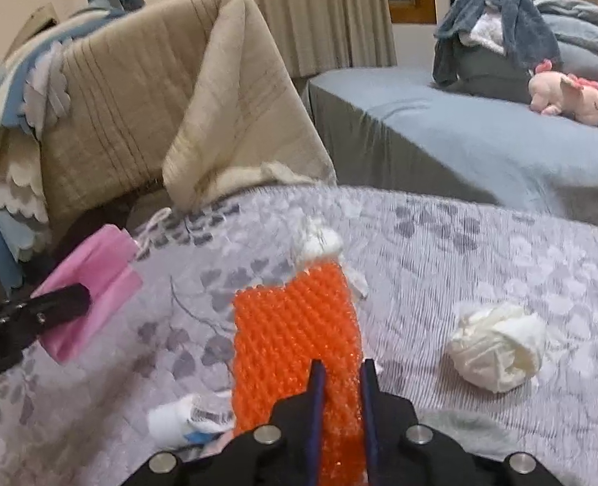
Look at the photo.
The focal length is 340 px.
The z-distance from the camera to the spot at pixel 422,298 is 23 cm.
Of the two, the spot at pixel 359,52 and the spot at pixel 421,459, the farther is the spot at pixel 359,52.
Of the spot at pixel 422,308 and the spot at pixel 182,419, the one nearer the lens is the spot at pixel 182,419.
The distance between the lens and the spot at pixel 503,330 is 14 cm.
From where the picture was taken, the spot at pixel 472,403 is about 16 cm away.
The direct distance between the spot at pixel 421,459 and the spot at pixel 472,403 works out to 12 cm.
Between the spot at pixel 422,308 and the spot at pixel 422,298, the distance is 1 cm.
